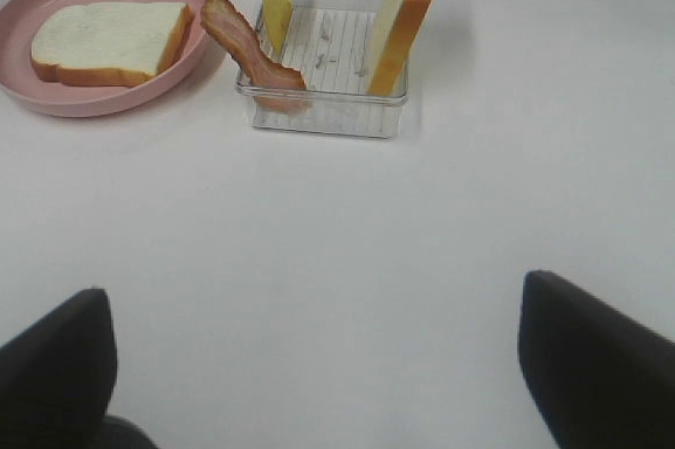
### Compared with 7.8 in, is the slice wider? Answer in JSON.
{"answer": false}

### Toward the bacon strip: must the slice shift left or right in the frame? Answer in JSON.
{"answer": "right"}

